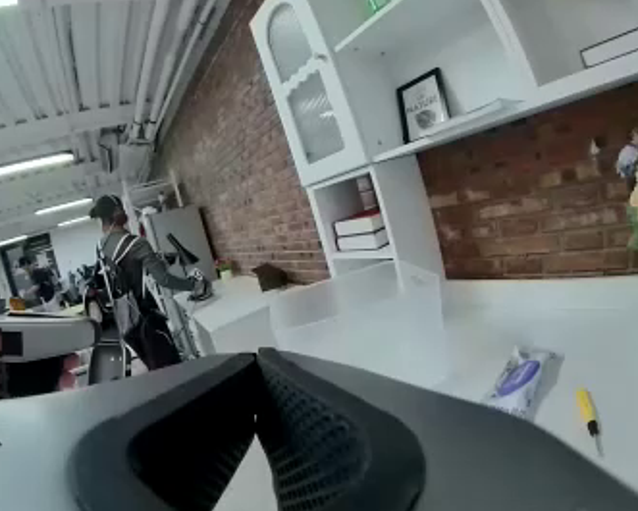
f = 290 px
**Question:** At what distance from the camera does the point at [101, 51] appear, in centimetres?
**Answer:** It's roughly 159.8 centimetres from the lens.

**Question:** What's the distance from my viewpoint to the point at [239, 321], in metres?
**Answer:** Roughly 1.470 metres from the viewpoint.

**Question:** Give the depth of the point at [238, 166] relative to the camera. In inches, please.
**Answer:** I'd say 76.9 inches.

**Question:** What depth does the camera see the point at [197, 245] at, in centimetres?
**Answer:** Maybe 268.8 centimetres.

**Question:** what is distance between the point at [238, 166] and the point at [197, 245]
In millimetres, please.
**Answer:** About 1107 millimetres, straight-line.

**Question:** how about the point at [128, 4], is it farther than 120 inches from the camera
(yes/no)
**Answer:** No

